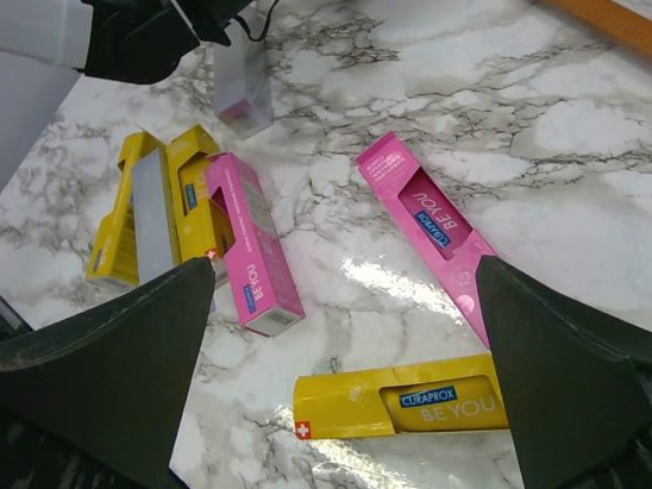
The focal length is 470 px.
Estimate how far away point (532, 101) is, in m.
0.336
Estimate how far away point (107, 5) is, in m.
0.320
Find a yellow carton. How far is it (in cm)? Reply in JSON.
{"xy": [446, 394], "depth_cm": 24.9}
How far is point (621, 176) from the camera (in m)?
0.285
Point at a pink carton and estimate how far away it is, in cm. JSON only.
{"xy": [451, 248], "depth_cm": 28.3}
